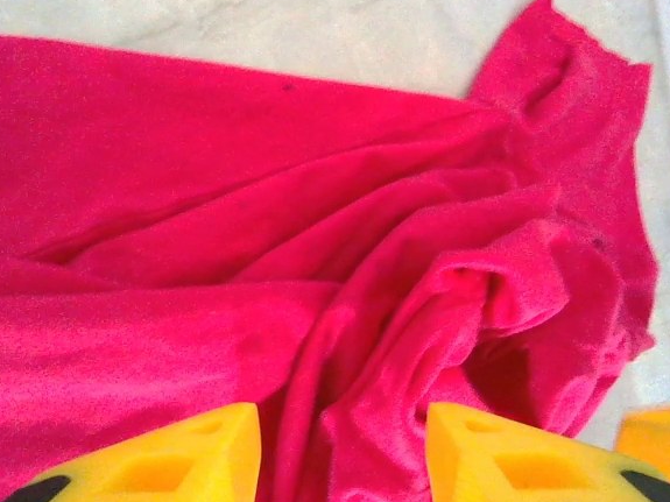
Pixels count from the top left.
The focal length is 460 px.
Next: the spot at <420, 458> or the spot at <612, 253>, which is closer to the camera?
Answer: spot at <420, 458>
Depth estimate for the spot at <106, 492>, please. Use mm. A rough figure will do. Leave out the unit.
Answer: 61
the depth at the spot at <628, 296> in mm? A rough figure will do. Leave out the unit.
Answer: 327
How far off is the spot at <106, 492> from the spot at <612, 253> in mm? A rough figure will do. Leave out the unit.
Answer: 369
the spot at <212, 132> or the spot at <480, 85> nearer to camera
Answer: spot at <212, 132>
what is distance of the spot at <178, 415> to the camera
Use mm. A rough figure will do. Leave out the unit.
Answer: 174
